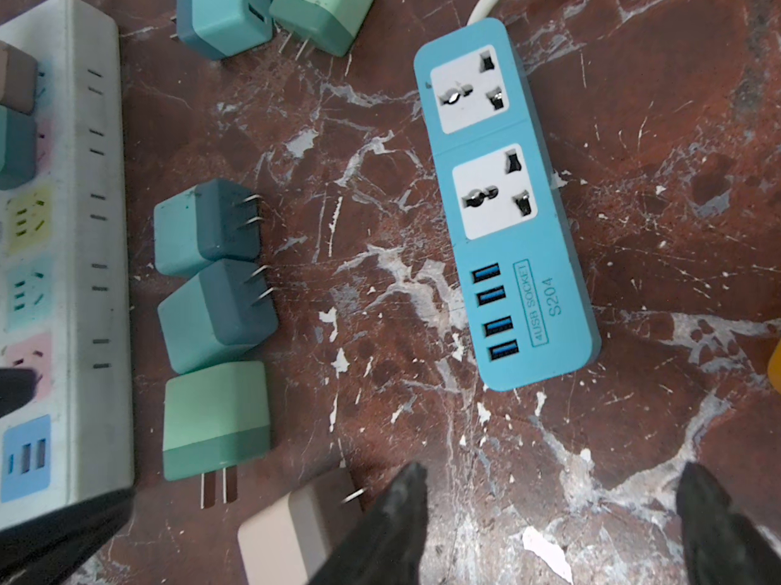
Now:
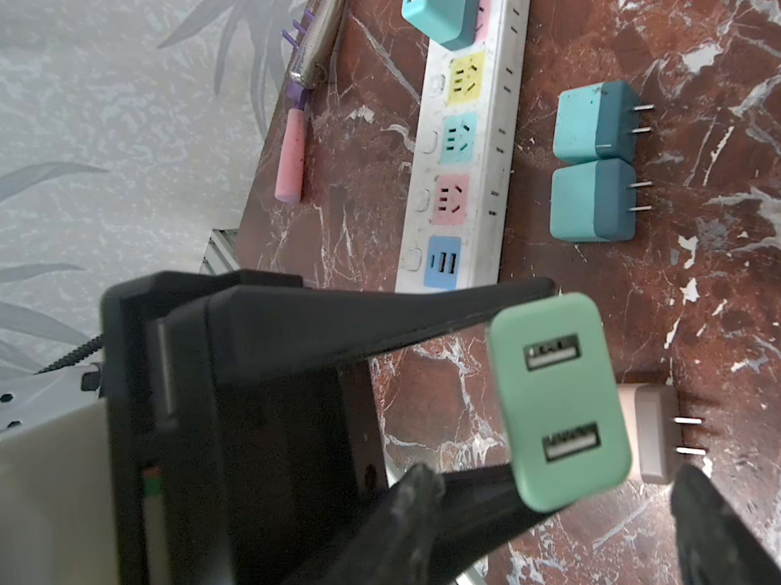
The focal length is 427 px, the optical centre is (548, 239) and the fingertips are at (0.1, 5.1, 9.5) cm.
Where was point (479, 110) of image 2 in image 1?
[53, 250]
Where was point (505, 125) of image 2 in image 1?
[103, 258]
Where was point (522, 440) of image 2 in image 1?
out of view
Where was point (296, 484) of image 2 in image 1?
out of view
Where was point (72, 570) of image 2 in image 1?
out of view
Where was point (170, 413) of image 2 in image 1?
out of view
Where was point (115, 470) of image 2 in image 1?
out of view
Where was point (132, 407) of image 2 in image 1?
out of view
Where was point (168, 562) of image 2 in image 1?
out of view
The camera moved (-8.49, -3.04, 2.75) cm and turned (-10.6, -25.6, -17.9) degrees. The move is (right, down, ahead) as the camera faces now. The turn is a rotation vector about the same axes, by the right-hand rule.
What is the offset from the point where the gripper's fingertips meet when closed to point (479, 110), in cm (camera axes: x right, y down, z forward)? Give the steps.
Same point in image 1: (53, 250)
Lens distortion: small
Without the rotation = (53, 250) rotated by (10.6, 25.6, 17.9) degrees = (375, 90)
Shift in x = 375 - 479 = -104 px
Pixels from centre = 375 - 548 = -173 px
Depth = (focal length * move right - pixels from centre * move ahead) / shift = (427 * (-8.49) - (-173) * 2.75) / (-104) = (-3625.23 - (-475.75)) / (-104) = -3149.48 / (-104) = 30.3 cm
Right of the camera ≈ -4.9 cm
Down from the camera ≈ -8.6 cm
Offset = (right, down, depth) - fingertips = (-4.9, -8.6, 30.3) - (0.1, 5.1, 9.5) = (-5.0, -13.7, 20.8) cm
Between the fingers? no
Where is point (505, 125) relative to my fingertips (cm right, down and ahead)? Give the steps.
Same point in image 1: (103, 258)
Lens distortion: small
Without the rotation = (103, 258) rotated by (10.6, 25.6, 17.9) degrees = (400, 103)
Shift in x = 400 - 505 = -105 px
Pixels from centre = 400 - 548 = -148 px
Depth = (focal length * move right - pixels from centre * move ahead) / shift = (427 * (-8.49) - (-148) * 2.75) / (-105) = (-3625.23 - (-407)) / (-105) = -3218.23 / (-105) = 30.6 cm
Right of the camera ≈ -3.1 cm
Down from the camera ≈ -7.7 cm
Offset = (right, down, depth) - fingertips = (-3.1, -7.7, 30.6) - (0.1, 5.1, 9.5) = (-3.2, -12.8, 21.1) cm
Between the fingers? no
